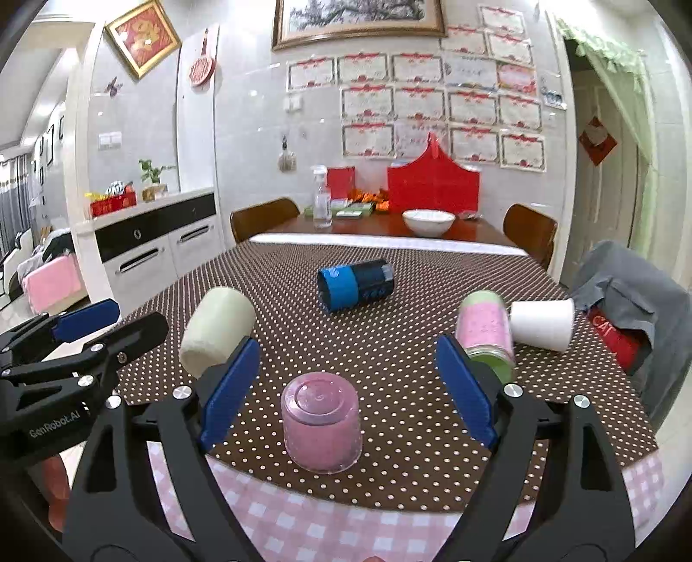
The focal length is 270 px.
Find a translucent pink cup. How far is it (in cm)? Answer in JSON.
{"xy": [321, 426], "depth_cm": 15.2}
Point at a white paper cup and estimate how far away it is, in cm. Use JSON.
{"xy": [543, 324], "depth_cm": 26.2}
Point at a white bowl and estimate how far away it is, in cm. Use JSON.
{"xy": [428, 221], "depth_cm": 76.7}
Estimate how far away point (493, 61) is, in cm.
92.0
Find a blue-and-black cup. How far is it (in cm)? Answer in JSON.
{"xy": [356, 285], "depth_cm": 39.2}
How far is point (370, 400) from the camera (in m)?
0.247
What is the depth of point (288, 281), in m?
0.519
